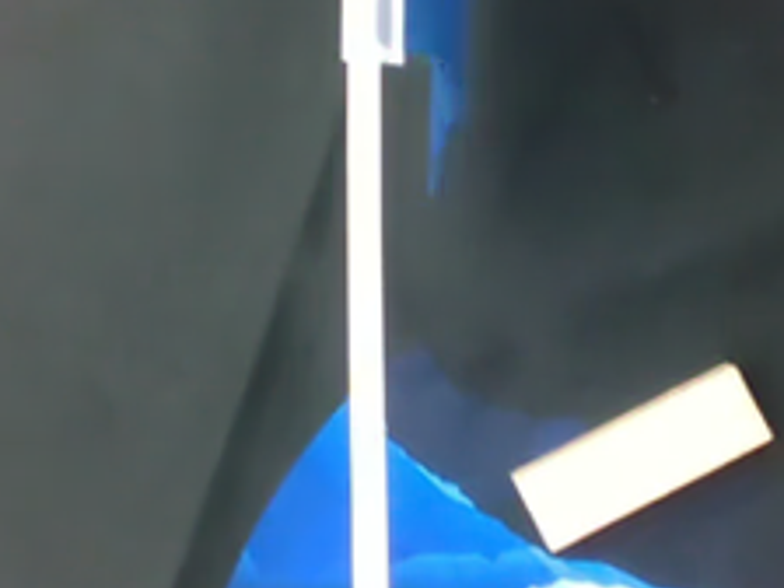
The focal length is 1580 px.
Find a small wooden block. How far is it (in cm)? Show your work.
Position in the image: (663, 442)
Endpoints: (533, 513), (750, 400)
Apparent size = √((750 − 533)² + (513 − 400)²) = 245 px
Actual size ≈ 7.3 cm
Depth = focal length × actual size / apparent size = 1580 × 7.3 / 245 = 47.1 cm
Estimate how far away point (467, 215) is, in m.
0.482
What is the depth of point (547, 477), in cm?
46.8
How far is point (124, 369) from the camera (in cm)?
47.8
